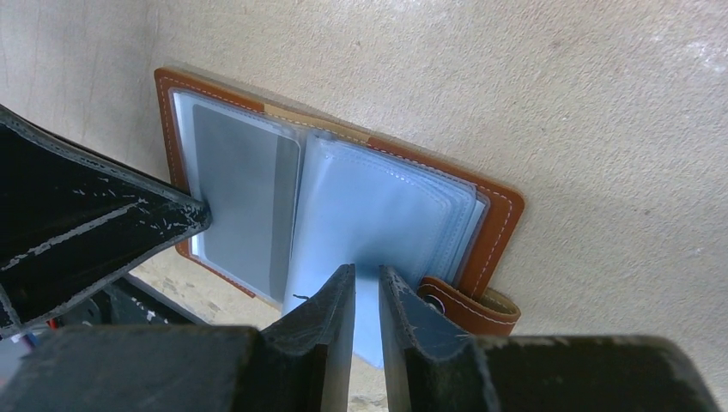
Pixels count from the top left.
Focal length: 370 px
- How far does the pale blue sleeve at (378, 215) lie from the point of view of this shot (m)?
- 0.140 metres
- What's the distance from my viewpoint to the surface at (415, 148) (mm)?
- 132 millimetres
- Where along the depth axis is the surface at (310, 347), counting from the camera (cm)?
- 6.8 centimetres
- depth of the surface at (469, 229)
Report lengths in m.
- 0.129 metres
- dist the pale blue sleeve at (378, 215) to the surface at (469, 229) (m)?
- 0.033 metres
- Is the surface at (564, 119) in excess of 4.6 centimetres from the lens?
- yep
